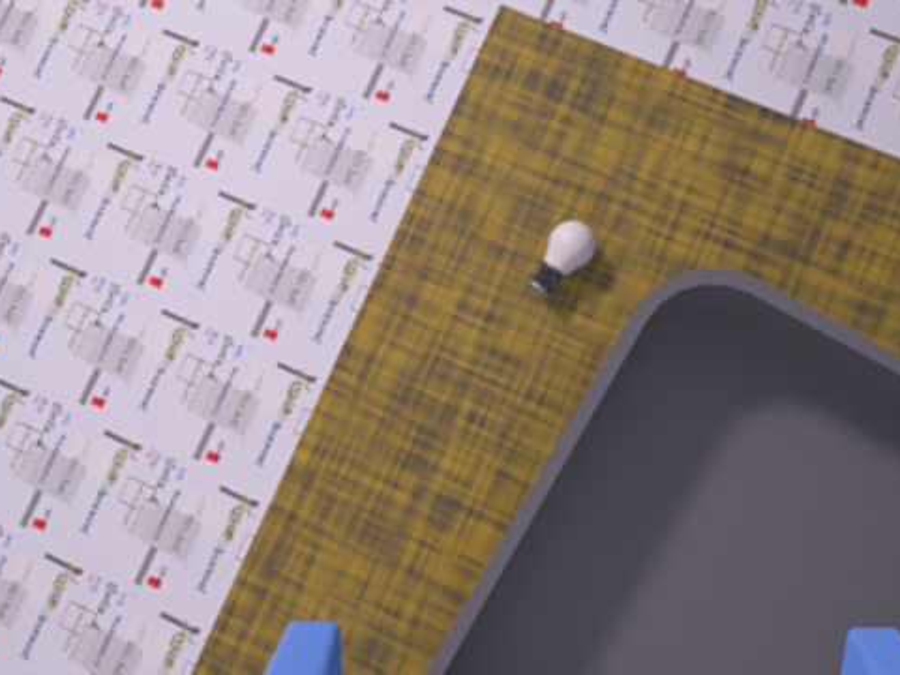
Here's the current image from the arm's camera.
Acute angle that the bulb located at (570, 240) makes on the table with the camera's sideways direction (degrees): 53
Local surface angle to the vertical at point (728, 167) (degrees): 90
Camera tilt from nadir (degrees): 11
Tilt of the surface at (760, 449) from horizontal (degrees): 0
